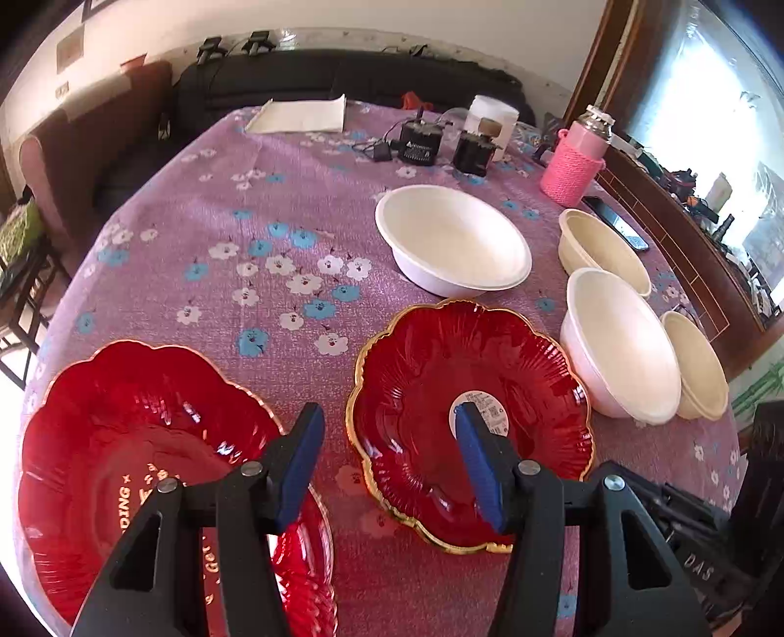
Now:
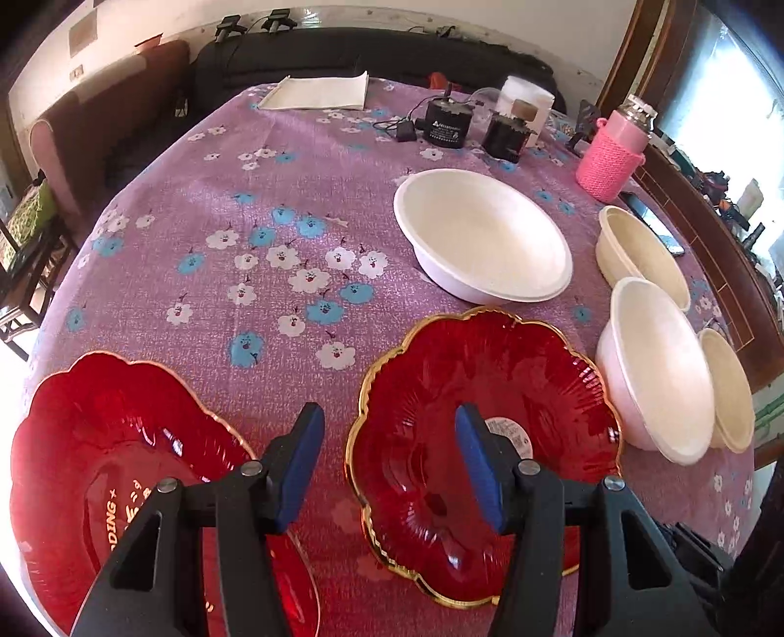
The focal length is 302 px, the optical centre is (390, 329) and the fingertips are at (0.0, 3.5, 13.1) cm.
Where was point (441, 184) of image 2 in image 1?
[415, 199]
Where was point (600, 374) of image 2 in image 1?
[563, 351]
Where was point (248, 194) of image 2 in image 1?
[244, 211]
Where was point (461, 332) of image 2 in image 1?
[436, 319]
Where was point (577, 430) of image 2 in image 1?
[546, 398]
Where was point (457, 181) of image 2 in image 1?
[430, 196]
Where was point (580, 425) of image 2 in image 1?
[549, 395]
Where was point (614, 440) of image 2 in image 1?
[580, 404]
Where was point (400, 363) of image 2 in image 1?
[386, 345]
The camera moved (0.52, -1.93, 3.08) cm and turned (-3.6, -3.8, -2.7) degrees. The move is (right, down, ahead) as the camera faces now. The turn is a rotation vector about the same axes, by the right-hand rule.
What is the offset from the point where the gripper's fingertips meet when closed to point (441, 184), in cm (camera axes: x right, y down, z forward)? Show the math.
Same point in image 1: (415, 199)
Lens distortion: small
Corrected for the turn = (415, 199) rotated by (3.6, 3.8, 2.7) degrees = (443, 176)
Disparity in y = 176 - 184 = -8 px, too small to triangulate
Estimated depth ≈ 21.2 cm
Right of the camera ≈ 3.9 cm
Down from the camera ≈ -11.2 cm
Offset = (right, down, depth) - fingertips = (3.9, -11.2, 21.2) - (0.0, 3.5, 13.1) = (3.9, -14.7, 8.1) cm
Between the fingers? no
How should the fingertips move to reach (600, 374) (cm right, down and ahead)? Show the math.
Same point in image 1: (563, 351)
Lens distortion: too large to triangulate
Estimated depth ≈ 17.0 cm
Right of the camera ≈ 14.6 cm
Down from the camera ≈ 3.1 cm
Offset = (right, down, depth) - fingertips = (14.6, 3.1, 17.0) - (0.0, 3.5, 13.1) = (14.6, -0.4, 3.9) cm
Between the fingers? no
